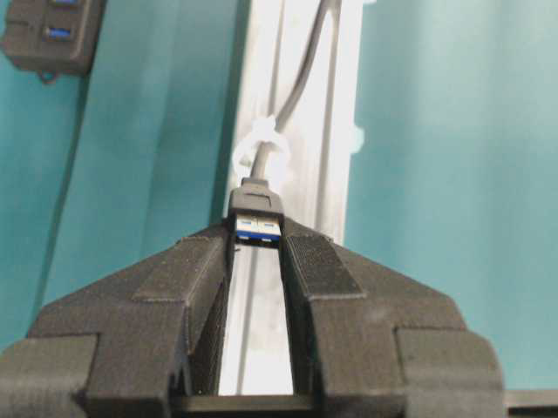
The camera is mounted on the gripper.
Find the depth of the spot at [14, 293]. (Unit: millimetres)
280 millimetres
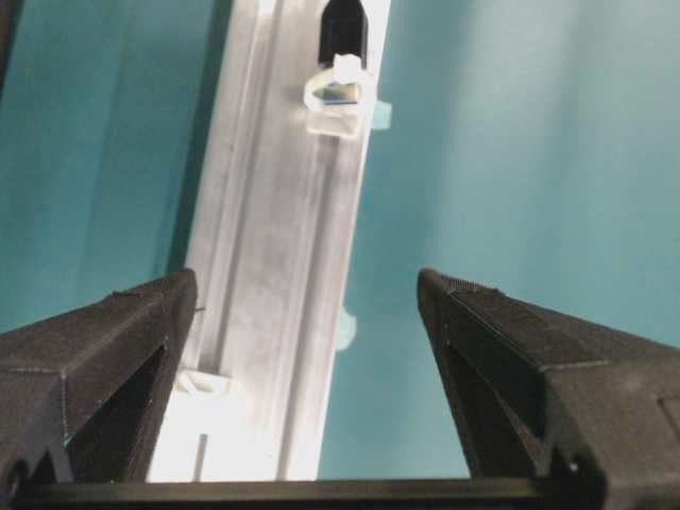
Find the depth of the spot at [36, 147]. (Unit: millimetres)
267 millimetres
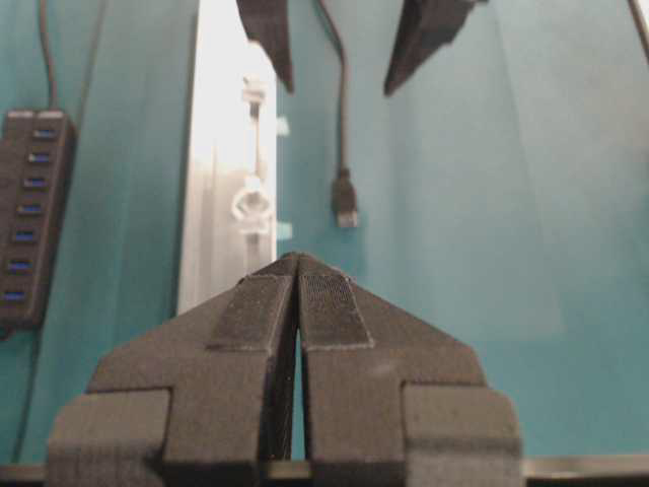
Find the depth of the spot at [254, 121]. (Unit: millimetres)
470 millimetres
